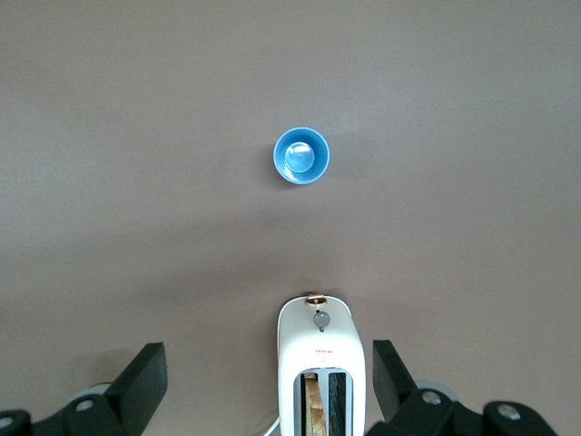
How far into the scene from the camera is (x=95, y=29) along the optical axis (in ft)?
1.917

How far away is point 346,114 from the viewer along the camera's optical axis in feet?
1.990

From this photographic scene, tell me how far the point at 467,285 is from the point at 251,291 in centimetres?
40.7

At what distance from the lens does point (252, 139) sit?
0.615m

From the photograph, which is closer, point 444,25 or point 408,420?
point 408,420

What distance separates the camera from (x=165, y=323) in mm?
675

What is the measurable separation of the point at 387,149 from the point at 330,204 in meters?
0.138

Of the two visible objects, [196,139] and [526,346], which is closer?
[196,139]

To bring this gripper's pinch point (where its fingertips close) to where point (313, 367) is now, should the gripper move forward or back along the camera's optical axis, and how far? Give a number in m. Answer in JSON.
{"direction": "forward", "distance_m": 0.342}

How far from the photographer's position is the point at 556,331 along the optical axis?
673 mm

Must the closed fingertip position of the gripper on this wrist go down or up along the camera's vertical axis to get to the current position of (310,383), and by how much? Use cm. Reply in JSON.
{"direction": "down", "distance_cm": 18.7}

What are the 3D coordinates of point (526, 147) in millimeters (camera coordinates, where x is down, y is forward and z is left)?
(-127, 614, -413)

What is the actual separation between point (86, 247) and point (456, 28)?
0.757 meters

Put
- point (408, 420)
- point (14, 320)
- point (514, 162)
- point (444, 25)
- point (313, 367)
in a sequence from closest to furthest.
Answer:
point (408, 420) → point (313, 367) → point (444, 25) → point (514, 162) → point (14, 320)

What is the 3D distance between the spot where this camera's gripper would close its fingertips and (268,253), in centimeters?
48.8

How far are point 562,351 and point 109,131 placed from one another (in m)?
0.946

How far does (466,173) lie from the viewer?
24.49 inches

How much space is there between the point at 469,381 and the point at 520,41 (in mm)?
633

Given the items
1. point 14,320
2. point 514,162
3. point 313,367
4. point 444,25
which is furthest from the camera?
point 14,320

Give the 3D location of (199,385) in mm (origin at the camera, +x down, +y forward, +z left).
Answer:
(332, 698, 187)

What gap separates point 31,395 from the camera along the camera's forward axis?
0.704 meters

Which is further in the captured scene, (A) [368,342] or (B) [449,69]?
(A) [368,342]

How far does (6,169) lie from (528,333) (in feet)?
3.352

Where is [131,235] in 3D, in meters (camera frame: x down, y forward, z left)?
(0.030, 0.645, 0.298)

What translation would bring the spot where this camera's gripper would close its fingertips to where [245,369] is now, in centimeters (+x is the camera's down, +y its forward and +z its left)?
(23.6, 52.7, 8.3)

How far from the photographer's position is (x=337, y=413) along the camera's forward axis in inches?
21.30

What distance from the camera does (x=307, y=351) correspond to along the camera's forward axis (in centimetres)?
51.0
